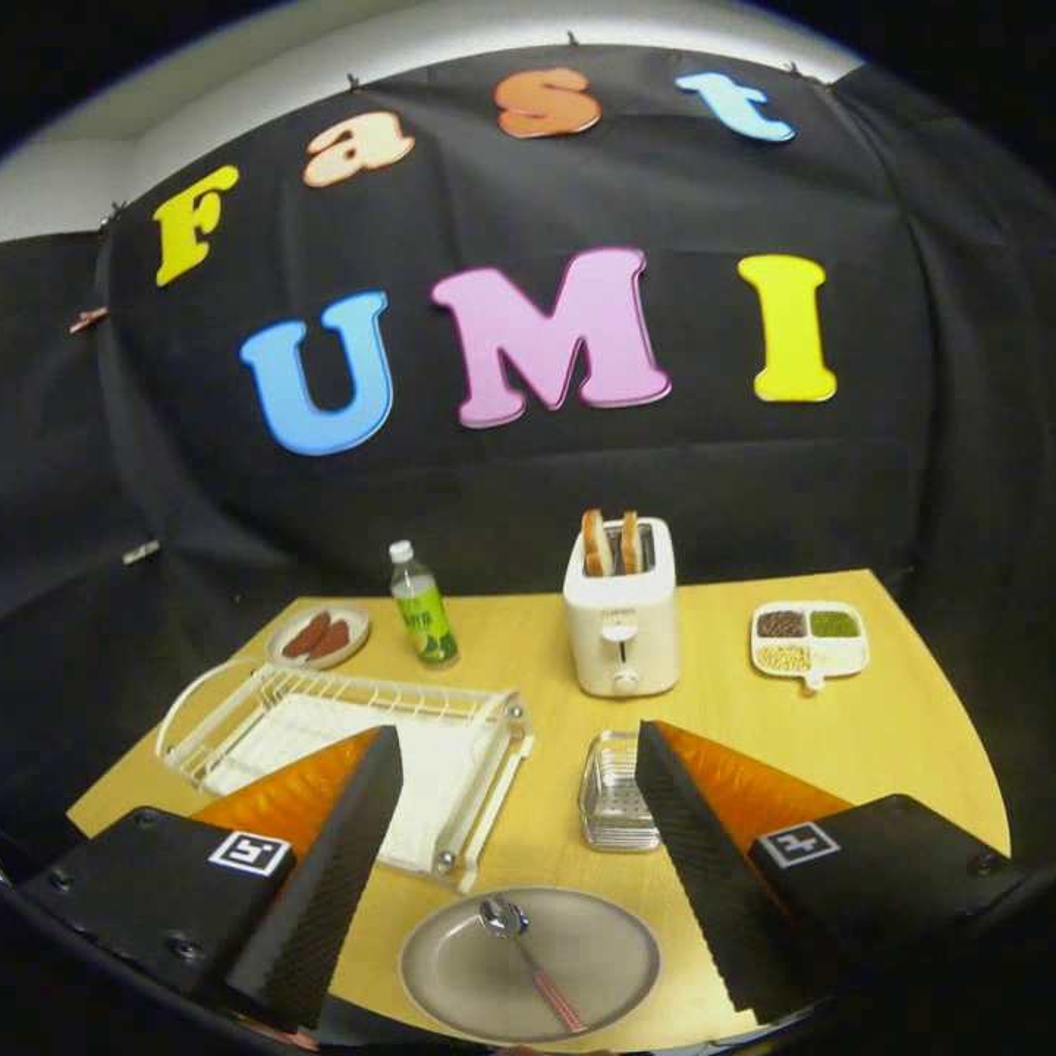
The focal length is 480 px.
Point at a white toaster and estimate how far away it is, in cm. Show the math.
Pixel: (622, 606)
Endpoints: (567, 610), (675, 605)
Size in pixels = √((675 - 567)² + (610 - 605)²) = 108 px
Actual size ≈ 11.6 cm
Depth = focal length · actual size / size in pixels = 480 · 11.6 / 108 = 51.6 cm
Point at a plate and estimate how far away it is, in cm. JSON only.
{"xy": [349, 613], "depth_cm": 81.6}
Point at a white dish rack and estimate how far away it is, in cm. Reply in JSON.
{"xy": [291, 709], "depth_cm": 58.5}
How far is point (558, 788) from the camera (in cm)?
43.1
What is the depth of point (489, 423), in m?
0.77
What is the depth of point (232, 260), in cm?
67.1
